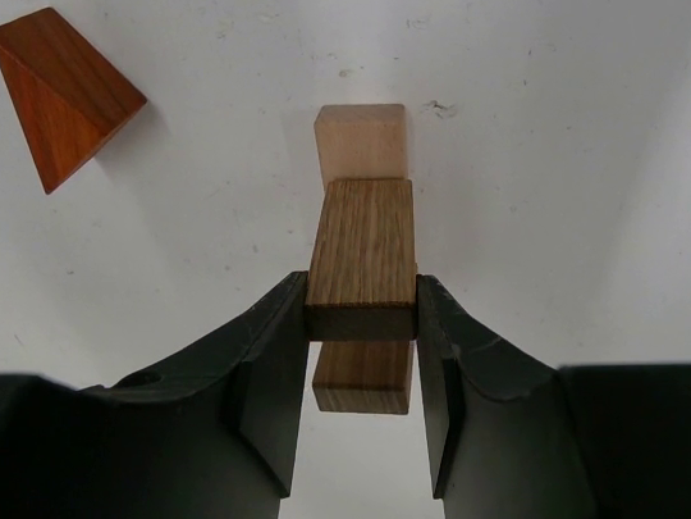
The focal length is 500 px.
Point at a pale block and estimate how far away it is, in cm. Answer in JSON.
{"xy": [360, 142], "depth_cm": 16.9}
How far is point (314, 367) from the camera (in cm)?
26.1
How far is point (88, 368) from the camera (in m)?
0.298
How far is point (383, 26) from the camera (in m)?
0.159
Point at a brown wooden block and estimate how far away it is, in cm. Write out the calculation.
Position in the image: (361, 241)
Edges: (311, 260), (413, 260)
Apparent span = 413 − 311 = 102 px
Real span ≈ 2.9 cm
Distance = focal length × real span ÷ apparent span = 500 × 2.9 ÷ 102 = 14.2 cm
